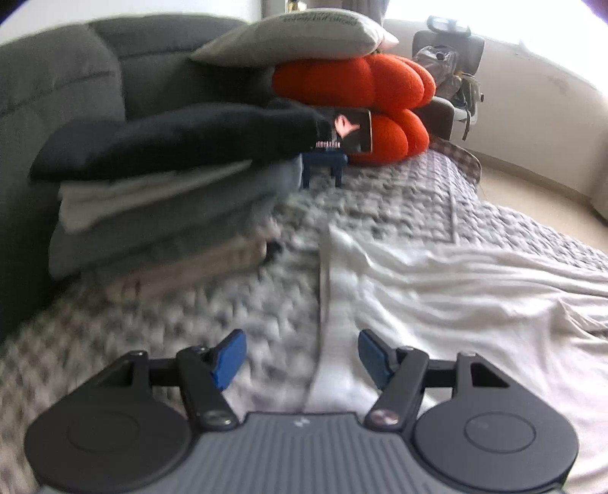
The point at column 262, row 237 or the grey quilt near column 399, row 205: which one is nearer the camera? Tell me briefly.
The point at column 262, row 237 is nearer the lens.
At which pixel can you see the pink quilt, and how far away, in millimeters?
This photo doesn't show any pink quilt.
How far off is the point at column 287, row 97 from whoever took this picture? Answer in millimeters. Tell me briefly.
Around 502 mm.
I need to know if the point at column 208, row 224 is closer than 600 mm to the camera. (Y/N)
Y
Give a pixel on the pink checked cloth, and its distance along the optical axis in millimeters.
This image doesn't seem to have a pink checked cloth in it.
